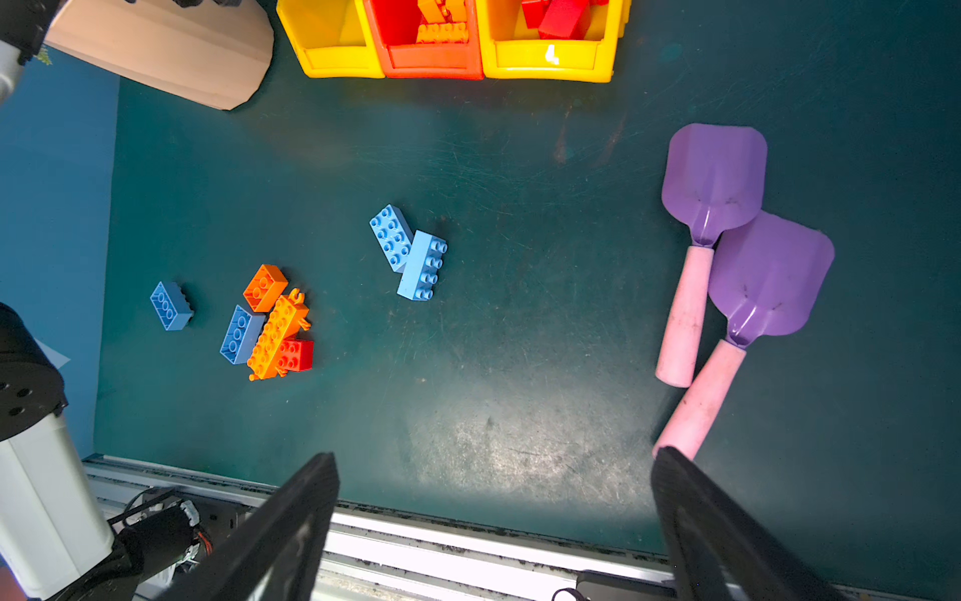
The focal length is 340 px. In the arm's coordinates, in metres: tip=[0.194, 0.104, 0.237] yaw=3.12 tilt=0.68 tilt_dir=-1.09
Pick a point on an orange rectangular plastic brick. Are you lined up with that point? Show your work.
Orange rectangular plastic brick: at (268, 284)
Where the gripper would land if lowered straight down: (568, 367)
Offset right in the image ≈ -0.358 m
Offset up in the image ≈ 0.081 m
Image right, in the arm's axes = (cos(yaw), sin(yaw)) = (cos(3.12), sin(3.12)) = (-1.000, 0.022)
Image up, in the arm's axes = (-sin(yaw), cos(yaw)) = (-0.022, -1.000)
Move = offset right × image right + offset up × image up = -0.358 × (-1.000, 0.022) + 0.081 × (-0.022, -1.000) = (0.356, -0.089) m
Target = tip + move = (0.194, 0.104) + (0.356, -0.089) = (0.550, 0.015) m
Length of the move = √(0.356² + (-0.089)²) = 0.367 m
Lined up (within 0.02 m)? 0.367 ≥ 0.02, so no
